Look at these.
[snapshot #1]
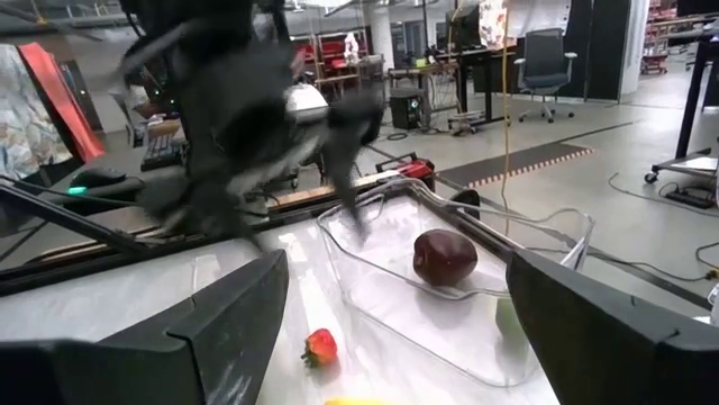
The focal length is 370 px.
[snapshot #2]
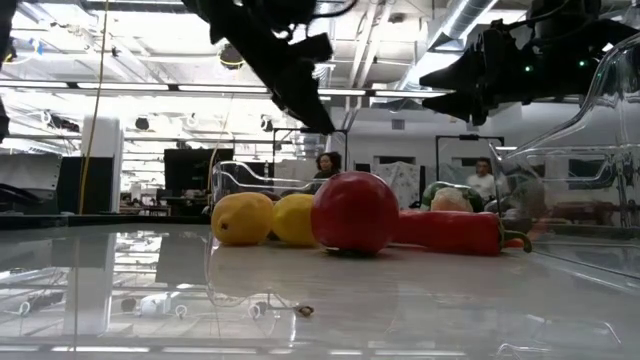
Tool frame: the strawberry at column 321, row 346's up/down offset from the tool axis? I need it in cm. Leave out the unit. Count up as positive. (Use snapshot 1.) -19.3
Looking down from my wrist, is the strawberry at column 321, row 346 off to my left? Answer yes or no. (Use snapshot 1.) yes
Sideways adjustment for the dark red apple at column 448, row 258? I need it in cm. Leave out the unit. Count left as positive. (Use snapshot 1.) -8.4
